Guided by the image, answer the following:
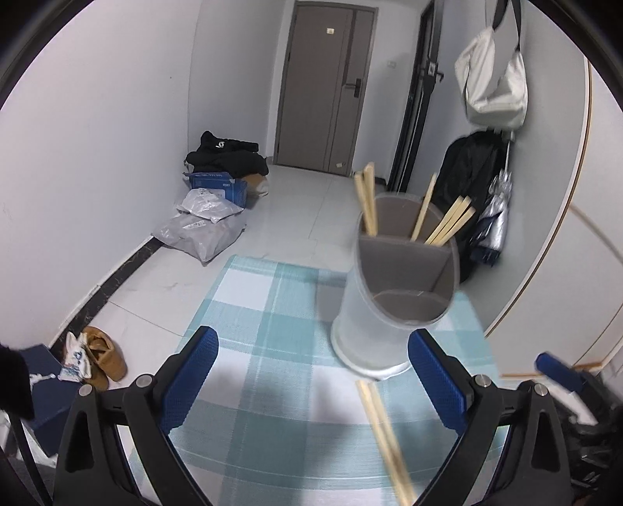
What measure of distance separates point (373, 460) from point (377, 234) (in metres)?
0.23

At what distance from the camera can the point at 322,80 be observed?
6.193ft

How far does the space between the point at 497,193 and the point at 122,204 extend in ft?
4.17

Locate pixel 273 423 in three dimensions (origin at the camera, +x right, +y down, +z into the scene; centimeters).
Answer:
(-3.6, 15.5, 19.7)

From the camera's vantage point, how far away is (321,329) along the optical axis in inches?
12.08

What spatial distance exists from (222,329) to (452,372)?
26.8 centimetres

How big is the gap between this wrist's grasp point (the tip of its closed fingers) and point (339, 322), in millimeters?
142

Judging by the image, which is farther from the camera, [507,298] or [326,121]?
[326,121]

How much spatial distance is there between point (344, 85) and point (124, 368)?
105.64 inches

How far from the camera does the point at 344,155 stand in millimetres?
2349

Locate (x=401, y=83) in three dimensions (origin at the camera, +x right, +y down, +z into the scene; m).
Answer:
(0.901, -1.816, 1.741)

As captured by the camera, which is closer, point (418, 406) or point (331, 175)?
point (418, 406)

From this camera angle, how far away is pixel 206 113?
1.15 metres

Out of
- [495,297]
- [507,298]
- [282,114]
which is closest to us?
[507,298]

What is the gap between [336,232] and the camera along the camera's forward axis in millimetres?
1427

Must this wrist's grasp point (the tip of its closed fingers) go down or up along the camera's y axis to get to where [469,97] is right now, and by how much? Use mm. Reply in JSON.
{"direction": "up", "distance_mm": 408}

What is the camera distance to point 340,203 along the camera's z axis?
1.80 m

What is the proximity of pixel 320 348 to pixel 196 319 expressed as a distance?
164mm

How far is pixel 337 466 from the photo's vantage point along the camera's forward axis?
166 millimetres

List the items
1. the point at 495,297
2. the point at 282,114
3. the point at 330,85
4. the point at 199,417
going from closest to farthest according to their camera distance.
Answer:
the point at 199,417 < the point at 495,297 < the point at 330,85 < the point at 282,114

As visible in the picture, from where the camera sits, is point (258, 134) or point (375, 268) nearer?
point (375, 268)

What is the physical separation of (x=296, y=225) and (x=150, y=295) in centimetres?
91.3

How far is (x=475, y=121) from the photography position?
0.37m

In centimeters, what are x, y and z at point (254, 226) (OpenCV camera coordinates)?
(-32.3, -22.9, 135.1)

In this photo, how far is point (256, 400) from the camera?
215mm

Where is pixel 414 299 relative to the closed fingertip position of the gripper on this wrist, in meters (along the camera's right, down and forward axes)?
(0.098, -0.003, 0.079)

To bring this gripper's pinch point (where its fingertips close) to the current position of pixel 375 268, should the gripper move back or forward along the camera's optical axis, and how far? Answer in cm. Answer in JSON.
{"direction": "forward", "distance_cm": 10.5}
